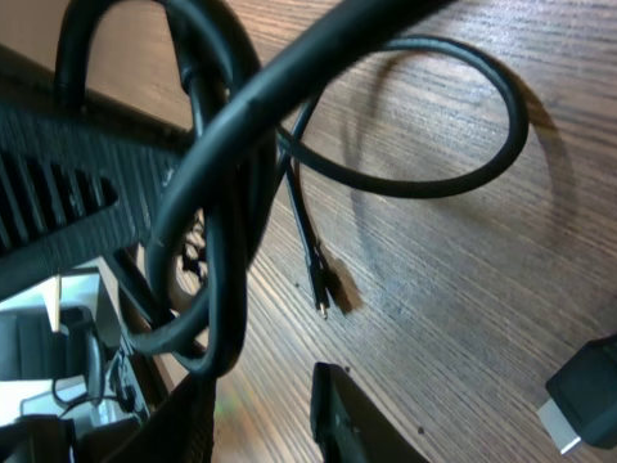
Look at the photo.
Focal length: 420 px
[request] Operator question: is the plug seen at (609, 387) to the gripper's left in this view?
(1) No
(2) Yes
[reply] (1) No
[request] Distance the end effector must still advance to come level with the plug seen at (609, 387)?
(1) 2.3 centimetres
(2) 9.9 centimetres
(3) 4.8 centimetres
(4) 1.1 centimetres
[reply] (4) 1.1 centimetres
